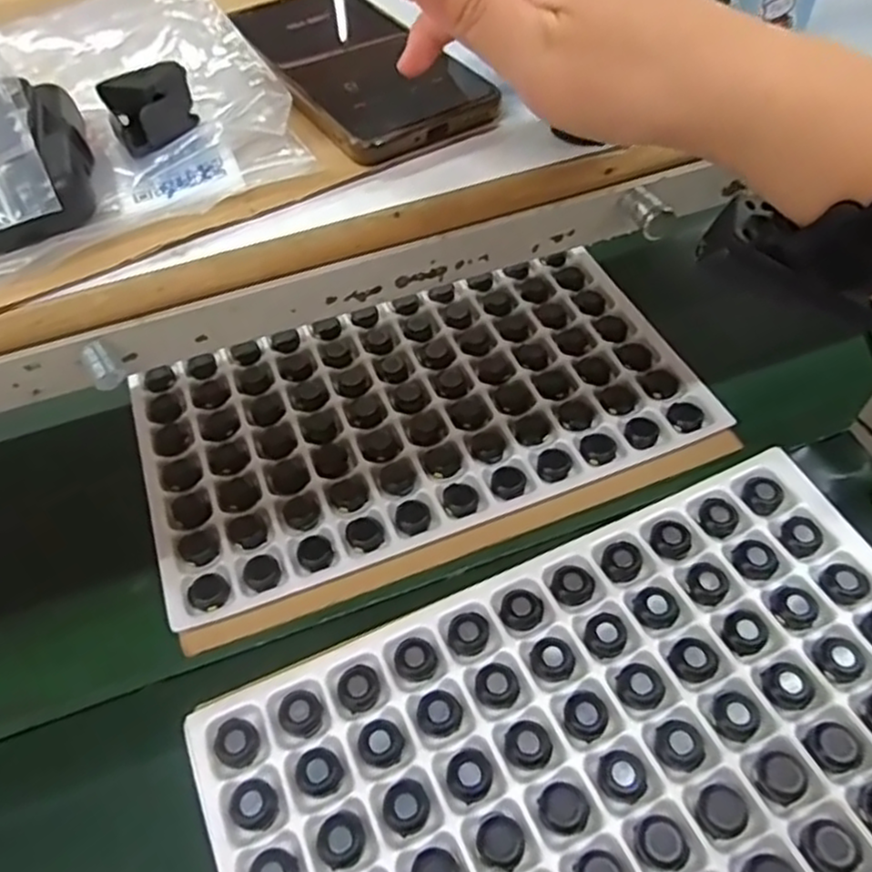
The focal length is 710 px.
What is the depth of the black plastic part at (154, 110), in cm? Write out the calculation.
Edges: (112, 126), (190, 91)
Actual size ≈ 3.9 cm
Apparent size = √((190 − 112)² + (126 − 91)²) = 85 px
Depth = focal length × actual size ÷ apparent size = 710 × 3.9 ÷ 85 = 32.6 cm
